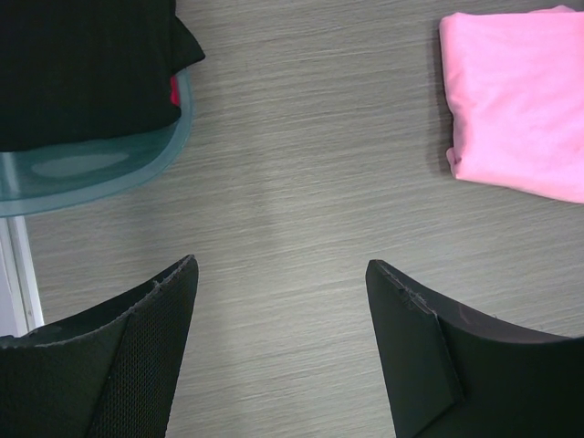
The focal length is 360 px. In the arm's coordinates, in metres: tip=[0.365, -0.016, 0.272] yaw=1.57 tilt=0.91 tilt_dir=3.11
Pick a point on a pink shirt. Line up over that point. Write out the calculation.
Pink shirt: pixel (520, 99)
Where the gripper would land: (275, 243)
Gap right in the image ≈ 0.265 m
Gap up in the image ≈ 0.158 m
Image right, in the arm's axes = (cos(yaw), sin(yaw)) = (cos(1.57), sin(1.57)) = (0.001, 1.000)
Image up, in the arm's axes = (-sin(yaw), cos(yaw)) = (-1.000, 0.001)
Move = gap right × image right + gap up × image up = 0.265 × (0.001, 1.000) + 0.158 × (-1.000, 0.001) = (-0.158, 0.265) m
New position = tip + move = (0.365, -0.016) + (-0.158, 0.265) = (0.207, 0.249) m
Length of the move = √((-0.158)² + 0.265²) = 0.309 m
Already lined up (within 0.02 m)? 0.309 ≥ 0.02, so no
